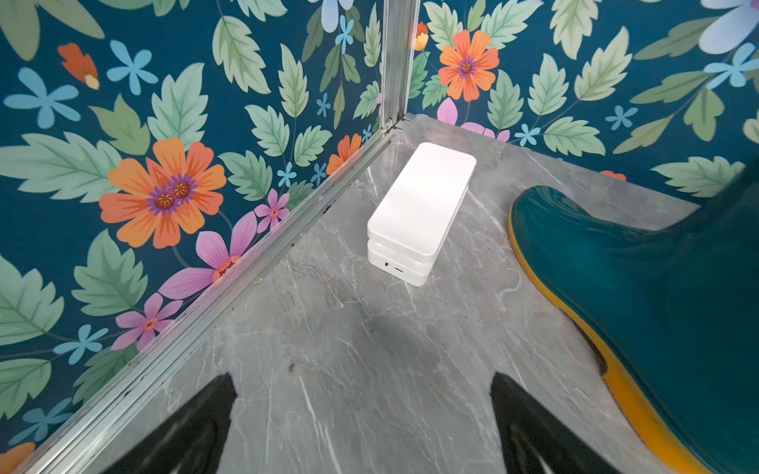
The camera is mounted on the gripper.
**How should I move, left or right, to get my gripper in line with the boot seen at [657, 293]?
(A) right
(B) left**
(A) right

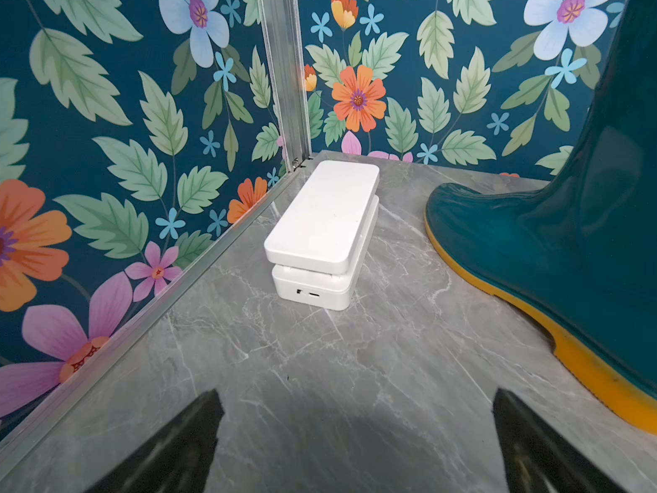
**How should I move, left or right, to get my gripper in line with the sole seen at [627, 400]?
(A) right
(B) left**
(A) right

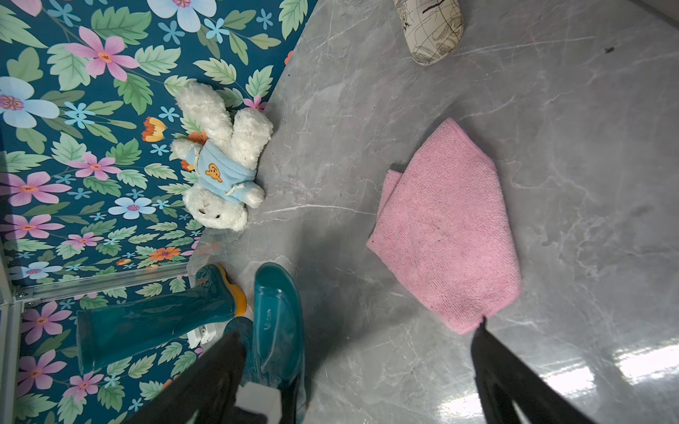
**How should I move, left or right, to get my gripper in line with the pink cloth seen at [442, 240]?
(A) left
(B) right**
(B) right

